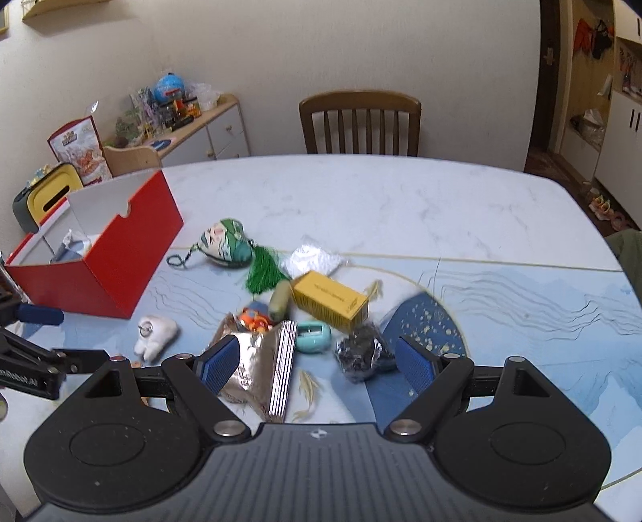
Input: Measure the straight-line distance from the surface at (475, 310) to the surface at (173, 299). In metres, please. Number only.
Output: 0.354
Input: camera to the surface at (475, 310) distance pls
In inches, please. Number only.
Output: 11.3
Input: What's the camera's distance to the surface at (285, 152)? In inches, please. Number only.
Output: 49.9
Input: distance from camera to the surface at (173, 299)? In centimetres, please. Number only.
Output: 34.7
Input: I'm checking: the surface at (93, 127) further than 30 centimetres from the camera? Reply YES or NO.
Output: YES
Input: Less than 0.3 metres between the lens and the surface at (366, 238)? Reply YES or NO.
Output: NO
